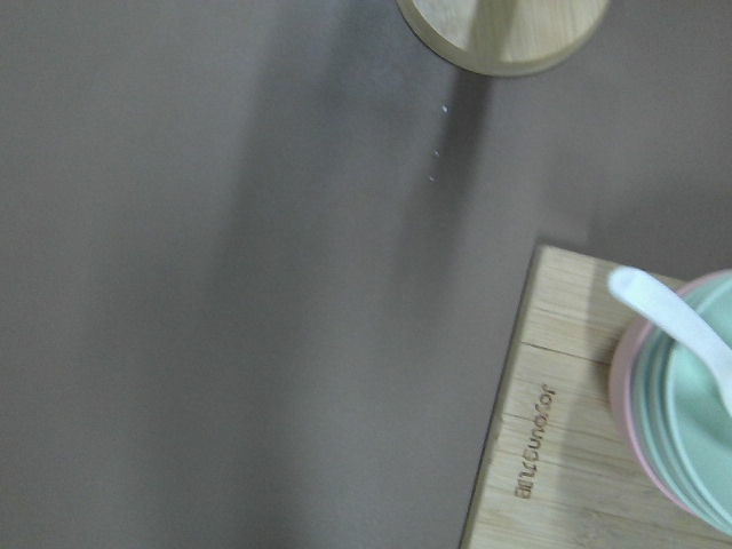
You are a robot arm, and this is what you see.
What is the depth value of the surface at <534, 428>?
[a] 324 mm
[b] 497 mm
a
how far is the surface at <10, 98> from the surface at <534, 428> in real life
[a] 382 mm
[b] 1027 mm
[c] 626 mm
a
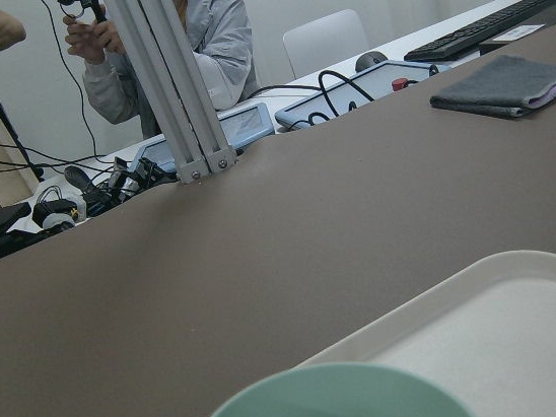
What is the depth value of the surface at <383, 285>?
[a] 299 mm
[b] 542 mm
[c] 981 mm
a
how far is the surface at <355, 42> from the surface at <50, 287> in real life
[a] 6647 mm
[b] 3388 mm
[c] 1726 mm
c
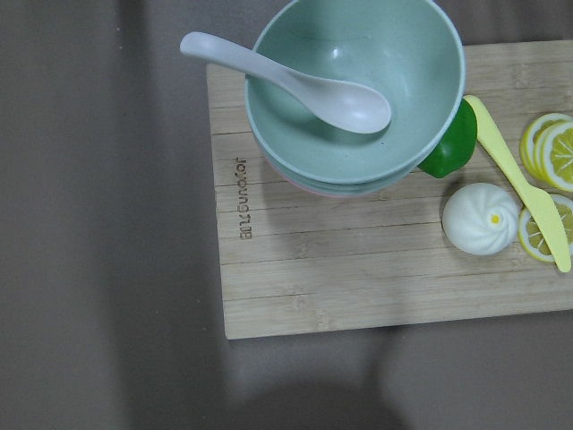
What is the depth value of the surface at <480, 248>?
[a] 336 mm
[b] 616 mm
a
how far is the surface at <129, 402> from the surface at <480, 248> in real life
[a] 323 mm
[b] 458 mm
a
